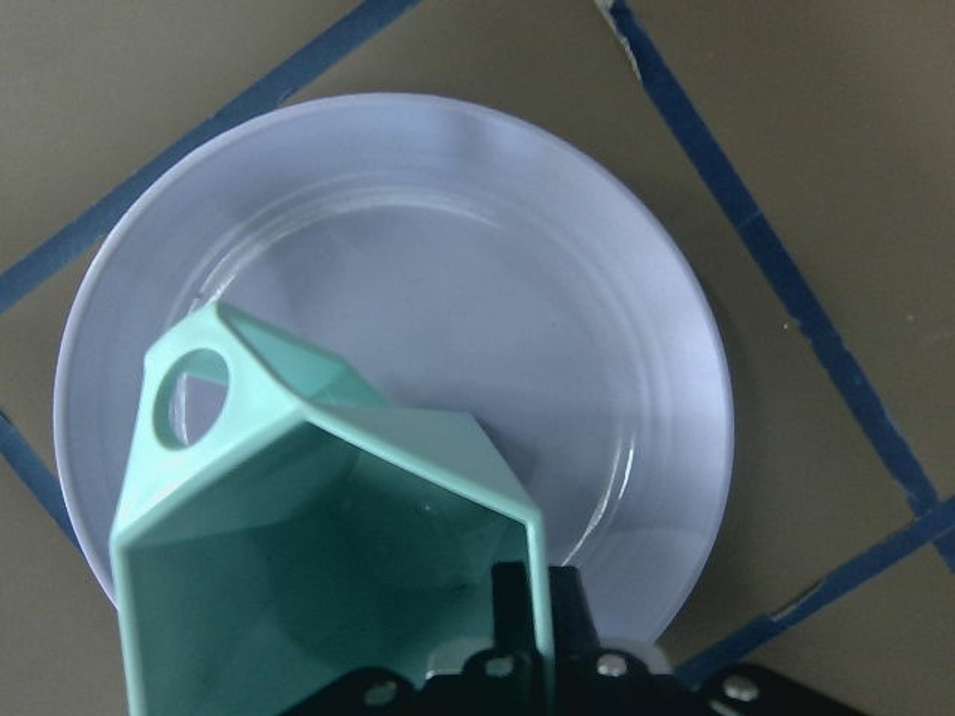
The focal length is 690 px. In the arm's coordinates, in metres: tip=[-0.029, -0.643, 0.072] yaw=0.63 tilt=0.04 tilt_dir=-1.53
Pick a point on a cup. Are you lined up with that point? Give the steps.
Cup: pixel (299, 537)
Where the gripper would land: (523, 497)
Offset right in the picture ~ -0.072 m
Offset up in the picture ~ -0.005 m
Picture right, in the arm's axes = (cos(yaw), sin(yaw)) = (cos(0.63), sin(0.63)) = (0.808, 0.589)
Picture up, in the arm's axes = (-sin(yaw), cos(yaw)) = (-0.589, 0.808)
Move = offset right * picture right + offset up * picture up = -0.072 * (0.808, 0.589) + (-0.005) * (-0.589, 0.808) = (-0.055, -0.046) m
New position = tip + move = (-0.029, -0.643) + (-0.055, -0.046) = (-0.084, -0.689) m
Distance to move = sqrt((-0.055)**2 + (-0.046)**2) = 0.072 m
Lined up (within 0.02 m)? 0.072 >= 0.02, so no
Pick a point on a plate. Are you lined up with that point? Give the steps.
Plate: pixel (478, 254)
Where the gripper would land: (523, 497)
Offset right in the picture ~ -0.014 m
Offset up in the picture ~ 0.082 m
Picture right, in the arm's axes = (cos(yaw), sin(yaw)) = (cos(0.63), sin(0.63)) = (0.808, 0.589)
Picture up, in the arm's axes = (-sin(yaw), cos(yaw)) = (-0.589, 0.808)
Move = offset right * picture right + offset up * picture up = -0.014 * (0.808, 0.589) + 0.082 * (-0.589, 0.808) = (-0.060, 0.058) m
New position = tip + move = (-0.029, -0.643) + (-0.060, 0.058) = (-0.089, -0.585) m
Distance to move = sqrt((-0.060)**2 + 0.058**2) = 0.083 m
Lined up (within 0.02 m)? 0.083 >= 0.02, so no
